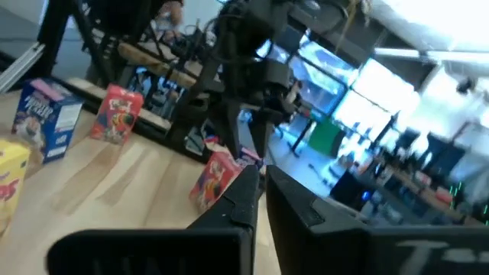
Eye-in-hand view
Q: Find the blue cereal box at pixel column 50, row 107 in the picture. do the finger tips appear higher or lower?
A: lower
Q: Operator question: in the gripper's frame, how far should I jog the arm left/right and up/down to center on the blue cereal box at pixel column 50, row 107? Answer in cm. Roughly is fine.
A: left 31cm; down 4cm
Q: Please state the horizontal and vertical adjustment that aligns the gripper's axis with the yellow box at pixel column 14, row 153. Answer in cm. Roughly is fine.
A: left 24cm; down 5cm
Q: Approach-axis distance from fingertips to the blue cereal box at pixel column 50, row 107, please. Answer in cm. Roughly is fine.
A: approx. 28cm
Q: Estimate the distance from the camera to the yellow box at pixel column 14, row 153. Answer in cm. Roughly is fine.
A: approx. 25cm
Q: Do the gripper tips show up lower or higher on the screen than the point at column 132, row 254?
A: higher
